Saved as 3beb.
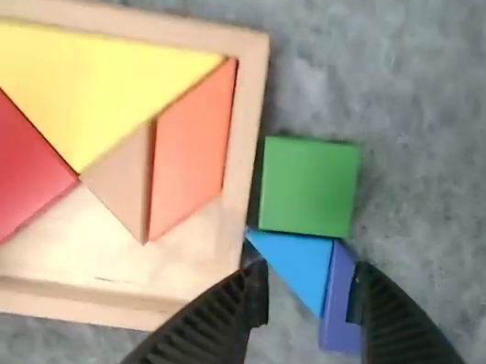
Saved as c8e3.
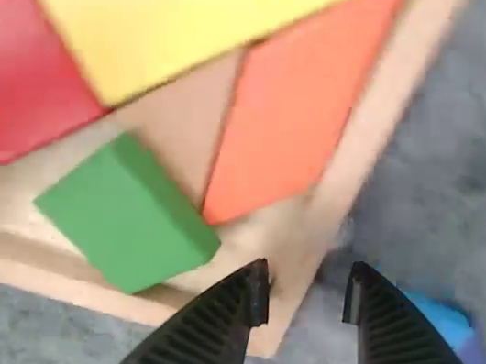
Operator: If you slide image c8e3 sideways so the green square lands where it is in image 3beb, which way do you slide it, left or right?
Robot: right
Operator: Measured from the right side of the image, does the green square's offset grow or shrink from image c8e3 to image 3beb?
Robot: shrink
